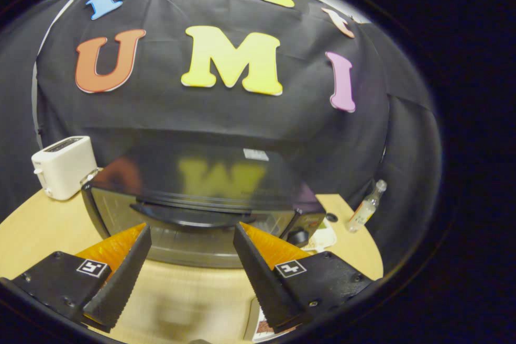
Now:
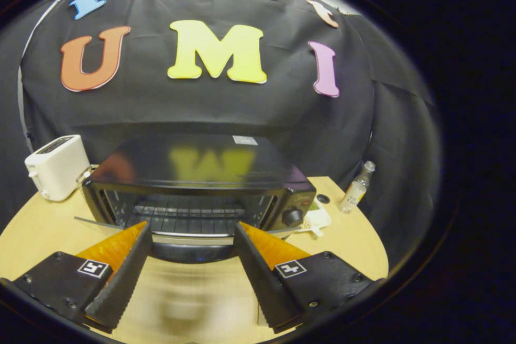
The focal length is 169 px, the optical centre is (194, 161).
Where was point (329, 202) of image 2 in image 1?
[337, 221]
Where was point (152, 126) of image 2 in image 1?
[163, 133]
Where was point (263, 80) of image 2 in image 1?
[279, 92]
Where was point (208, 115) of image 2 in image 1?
[220, 125]
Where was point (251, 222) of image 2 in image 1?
hidden
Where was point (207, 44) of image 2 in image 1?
[222, 52]
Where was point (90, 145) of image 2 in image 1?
[99, 147]
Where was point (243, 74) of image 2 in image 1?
[258, 85]
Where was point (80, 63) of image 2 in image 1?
[95, 64]
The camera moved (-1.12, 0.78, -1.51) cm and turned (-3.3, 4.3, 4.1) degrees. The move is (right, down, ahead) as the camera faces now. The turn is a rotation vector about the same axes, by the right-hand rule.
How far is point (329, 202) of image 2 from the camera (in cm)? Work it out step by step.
Match in image 1: (337, 221)
Lens distortion: too large to triangulate
Estimated depth ≈ 40.5 cm
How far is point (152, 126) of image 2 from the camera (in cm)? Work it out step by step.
Match in image 1: (163, 133)
Lens distortion: too large to triangulate
Estimated depth ≈ 54.9 cm
